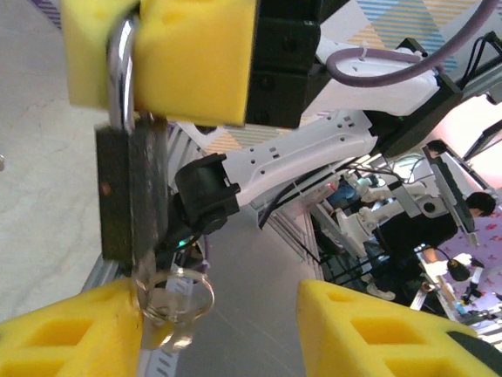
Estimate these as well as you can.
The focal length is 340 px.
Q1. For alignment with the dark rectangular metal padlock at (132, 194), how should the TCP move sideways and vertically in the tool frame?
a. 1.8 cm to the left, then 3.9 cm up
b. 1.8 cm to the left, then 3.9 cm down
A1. a

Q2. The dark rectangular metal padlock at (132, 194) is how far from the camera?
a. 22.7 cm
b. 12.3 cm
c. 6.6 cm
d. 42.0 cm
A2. c

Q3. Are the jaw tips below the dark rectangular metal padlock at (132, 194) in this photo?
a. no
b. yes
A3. b

